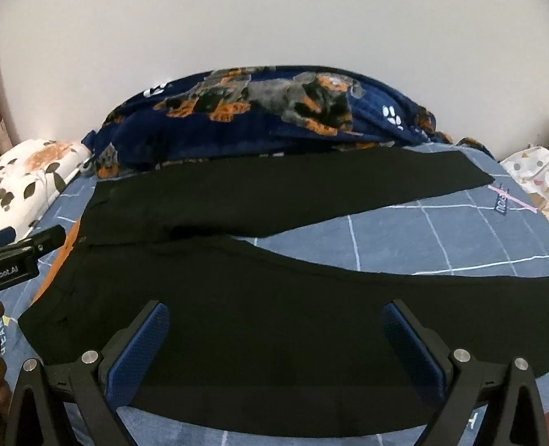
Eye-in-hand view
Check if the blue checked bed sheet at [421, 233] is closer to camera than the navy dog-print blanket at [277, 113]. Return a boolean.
true
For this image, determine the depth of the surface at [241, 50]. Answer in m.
0.481
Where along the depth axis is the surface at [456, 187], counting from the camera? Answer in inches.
14.4
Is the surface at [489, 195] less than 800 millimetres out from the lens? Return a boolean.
true
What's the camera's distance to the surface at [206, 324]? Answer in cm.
22.3
